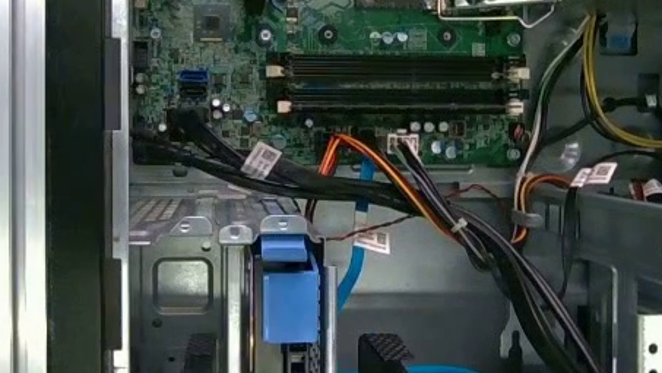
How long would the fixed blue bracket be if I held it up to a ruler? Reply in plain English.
I'd guess 4 centimetres.

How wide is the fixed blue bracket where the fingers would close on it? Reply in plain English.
Just about 2 centimetres.

